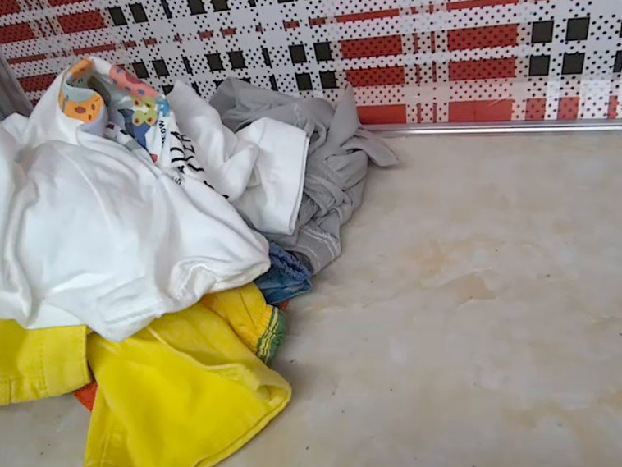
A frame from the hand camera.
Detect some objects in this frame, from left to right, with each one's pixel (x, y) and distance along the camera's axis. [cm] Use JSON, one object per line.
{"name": "white shirt", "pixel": [259, 167], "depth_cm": 45.1}
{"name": "gray cloth", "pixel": [340, 153], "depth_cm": 49.4}

